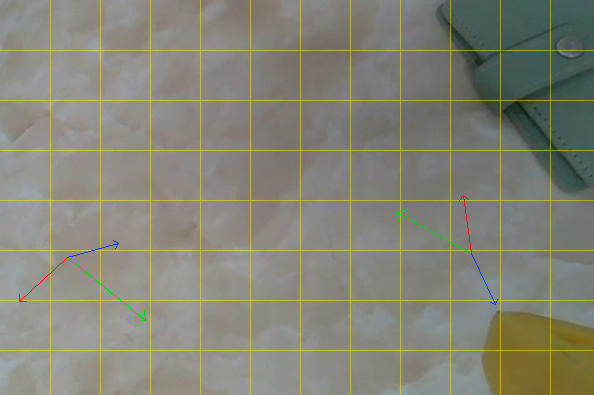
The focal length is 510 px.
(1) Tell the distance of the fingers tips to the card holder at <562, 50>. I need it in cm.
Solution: Looks like 18.6 centimetres.
